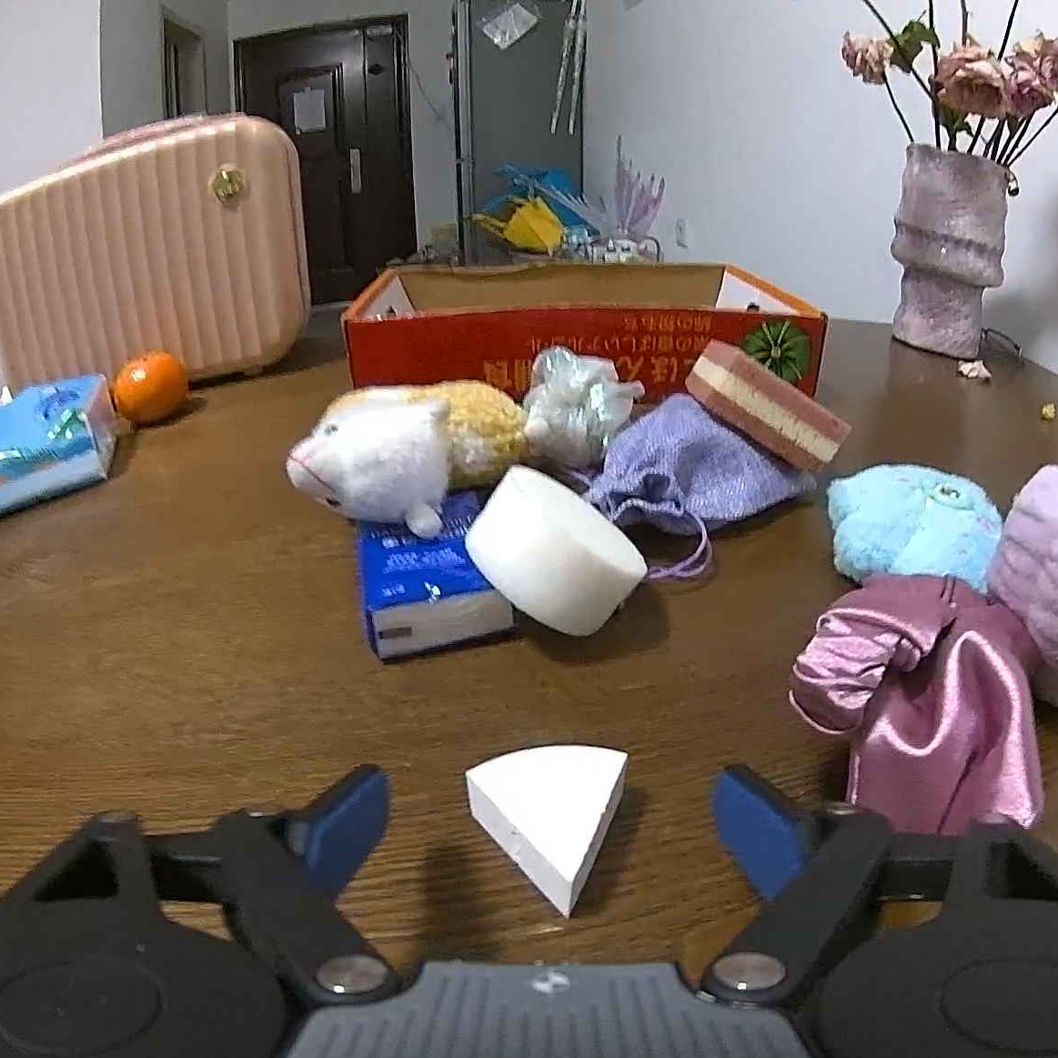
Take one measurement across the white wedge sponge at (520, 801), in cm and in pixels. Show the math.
Actual span: about 3.9 cm
Edge pixels: (467, 779), (604, 838)
Apparent span = sqrt((604 - 467)^2 + (838 - 779)^2) = 149 px
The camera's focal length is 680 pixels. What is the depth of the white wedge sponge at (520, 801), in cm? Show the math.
Depth = focal length * actual span / apparent span = 680 * 3.9 / 149 = 17.8 cm
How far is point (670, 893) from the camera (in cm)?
16.8
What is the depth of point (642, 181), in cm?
200.1
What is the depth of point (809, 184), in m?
1.130
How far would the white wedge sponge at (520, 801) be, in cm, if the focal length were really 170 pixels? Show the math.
Depth = focal length * actual span / apparent span = 170 * 3.9 / 149 = 4.4 cm
